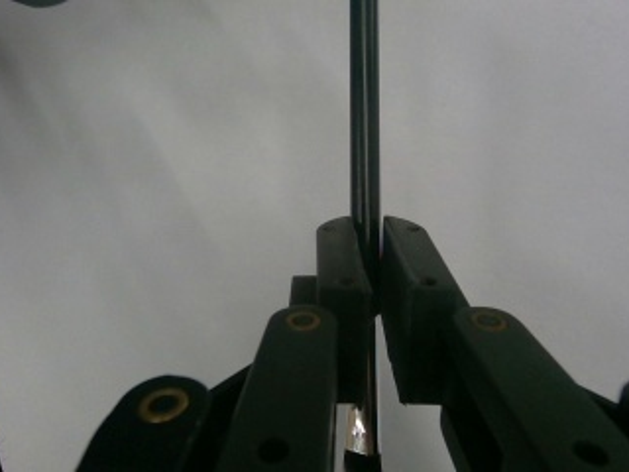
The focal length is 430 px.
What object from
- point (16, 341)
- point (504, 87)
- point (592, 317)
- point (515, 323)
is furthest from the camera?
point (16, 341)

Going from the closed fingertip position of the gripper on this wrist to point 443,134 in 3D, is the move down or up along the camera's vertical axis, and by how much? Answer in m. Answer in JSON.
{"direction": "up", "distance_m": 0.047}

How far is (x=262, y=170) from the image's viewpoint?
185 mm

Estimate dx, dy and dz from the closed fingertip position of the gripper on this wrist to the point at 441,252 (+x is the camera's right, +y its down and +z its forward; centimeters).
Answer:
(3.6, 0.0, 4.8)

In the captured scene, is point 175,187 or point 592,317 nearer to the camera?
point 592,317

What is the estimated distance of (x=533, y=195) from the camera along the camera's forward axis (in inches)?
6.17

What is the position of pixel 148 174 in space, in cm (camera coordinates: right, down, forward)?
(-7.5, -2.8, 19.6)

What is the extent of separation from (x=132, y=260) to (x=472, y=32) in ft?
0.574

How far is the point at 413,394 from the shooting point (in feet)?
0.251

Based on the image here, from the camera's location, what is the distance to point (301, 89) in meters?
0.189

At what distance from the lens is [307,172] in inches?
7.09

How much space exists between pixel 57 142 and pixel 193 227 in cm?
8.7

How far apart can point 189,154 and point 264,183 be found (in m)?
0.039

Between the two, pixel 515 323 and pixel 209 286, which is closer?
pixel 515 323

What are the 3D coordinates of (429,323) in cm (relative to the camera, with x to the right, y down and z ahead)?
(2.0, 1.5, 7.5)

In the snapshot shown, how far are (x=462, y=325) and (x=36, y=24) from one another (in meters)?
0.266

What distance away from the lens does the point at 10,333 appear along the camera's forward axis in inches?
7.60

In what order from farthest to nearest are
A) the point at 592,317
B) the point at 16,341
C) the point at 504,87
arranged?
the point at 16,341, the point at 504,87, the point at 592,317

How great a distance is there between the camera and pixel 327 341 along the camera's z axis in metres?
0.065

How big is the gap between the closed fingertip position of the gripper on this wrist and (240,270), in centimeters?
7.8

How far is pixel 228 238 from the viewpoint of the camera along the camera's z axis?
0.181 m

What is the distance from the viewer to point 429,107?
0.174 m

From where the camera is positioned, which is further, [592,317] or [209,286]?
[209,286]

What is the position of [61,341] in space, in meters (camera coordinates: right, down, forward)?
(-0.109, 0.046, 0.187)

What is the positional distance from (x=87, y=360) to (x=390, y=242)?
0.153 metres

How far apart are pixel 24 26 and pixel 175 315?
181 mm

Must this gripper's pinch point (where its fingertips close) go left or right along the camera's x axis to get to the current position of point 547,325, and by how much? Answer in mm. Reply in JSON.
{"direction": "right", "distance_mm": 69}
